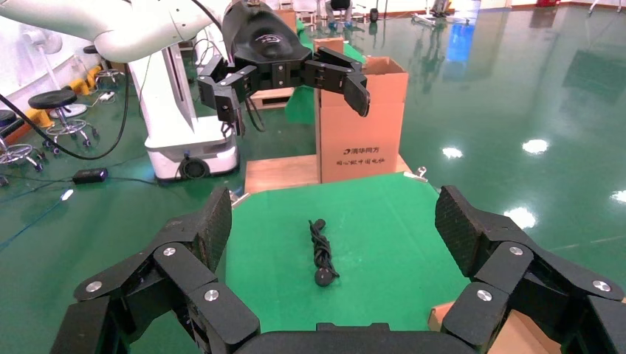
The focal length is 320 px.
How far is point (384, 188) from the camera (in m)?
0.94
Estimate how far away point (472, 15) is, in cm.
443.6
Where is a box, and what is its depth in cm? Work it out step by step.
Position in the image: (357, 140)
Opposite edges: (316, 121), (401, 118)
Apparent size = sqrt((401 - 316)**2 + (121 - 118)**2) = 85 px
Actual size ~ 33.8 cm
Distance from the camera = focal length * actual size / apparent size = 320 * 33.8 / 85 = 127.2 cm
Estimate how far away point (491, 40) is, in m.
3.95
